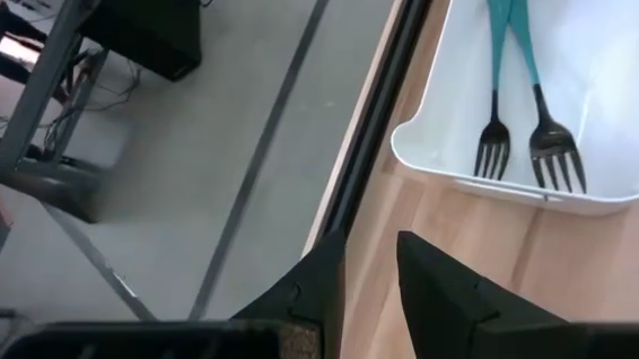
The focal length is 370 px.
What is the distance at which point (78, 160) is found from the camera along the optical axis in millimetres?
2819

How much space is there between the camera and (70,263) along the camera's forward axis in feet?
8.096

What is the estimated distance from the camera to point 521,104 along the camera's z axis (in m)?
0.258

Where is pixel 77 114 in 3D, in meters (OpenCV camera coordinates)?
(-1.576, -0.423, 2.453)

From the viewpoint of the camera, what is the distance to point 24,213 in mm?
3154

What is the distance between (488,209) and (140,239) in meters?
2.157

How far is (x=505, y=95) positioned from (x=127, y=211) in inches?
93.30

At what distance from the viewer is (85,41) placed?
2.502m

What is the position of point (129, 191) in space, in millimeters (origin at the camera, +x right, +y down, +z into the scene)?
(-1158, 73, 2285)

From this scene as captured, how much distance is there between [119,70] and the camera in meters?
2.775

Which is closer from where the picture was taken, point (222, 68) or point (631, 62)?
point (631, 62)

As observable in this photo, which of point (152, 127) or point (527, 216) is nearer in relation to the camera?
point (527, 216)

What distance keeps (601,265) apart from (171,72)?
2.351 m

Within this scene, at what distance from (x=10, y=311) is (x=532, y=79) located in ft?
11.993

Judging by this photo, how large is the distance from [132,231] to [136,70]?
3.938 feet

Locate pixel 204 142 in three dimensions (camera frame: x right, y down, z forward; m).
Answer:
(-0.605, -0.194, 1.974)

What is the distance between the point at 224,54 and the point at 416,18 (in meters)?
1.949

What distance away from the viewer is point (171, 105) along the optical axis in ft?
7.441

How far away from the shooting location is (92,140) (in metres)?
2.766

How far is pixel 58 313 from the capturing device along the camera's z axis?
2390 millimetres

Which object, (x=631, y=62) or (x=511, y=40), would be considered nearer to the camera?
(x=631, y=62)

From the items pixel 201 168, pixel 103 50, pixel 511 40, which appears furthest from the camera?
pixel 103 50

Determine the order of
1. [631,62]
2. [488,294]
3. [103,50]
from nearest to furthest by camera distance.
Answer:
[488,294], [631,62], [103,50]
